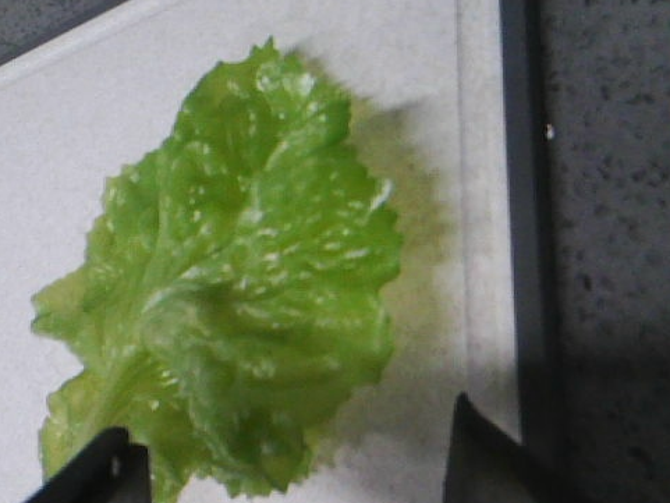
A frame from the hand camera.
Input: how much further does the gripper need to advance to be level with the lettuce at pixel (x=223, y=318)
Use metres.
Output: 0.04 metres
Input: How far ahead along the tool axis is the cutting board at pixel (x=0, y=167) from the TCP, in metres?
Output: 0.18 metres
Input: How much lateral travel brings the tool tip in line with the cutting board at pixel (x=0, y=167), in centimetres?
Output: 12 centimetres left
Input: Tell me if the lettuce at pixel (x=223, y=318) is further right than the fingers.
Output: No
